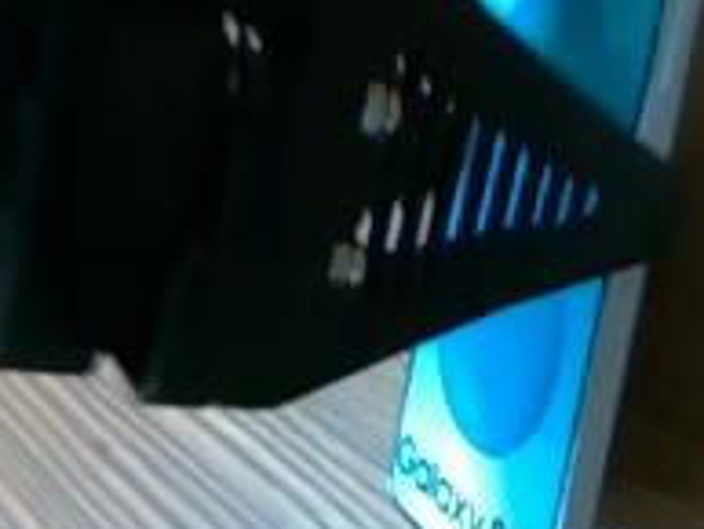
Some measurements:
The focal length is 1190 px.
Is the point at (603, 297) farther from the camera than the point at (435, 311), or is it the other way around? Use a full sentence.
Of the point at (603, 297) and the point at (435, 311), the camera is farther from the point at (603, 297).

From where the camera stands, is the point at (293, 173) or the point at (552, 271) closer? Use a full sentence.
For the point at (293, 173) versus the point at (552, 271), closer to the camera is the point at (293, 173).

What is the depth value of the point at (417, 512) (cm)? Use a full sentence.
In this image, the depth of the point at (417, 512) is roughly 24.1 centimetres.

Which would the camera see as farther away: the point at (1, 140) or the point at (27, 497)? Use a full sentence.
Out of the point at (1, 140) and the point at (27, 497), the one further from the camera is the point at (27, 497).

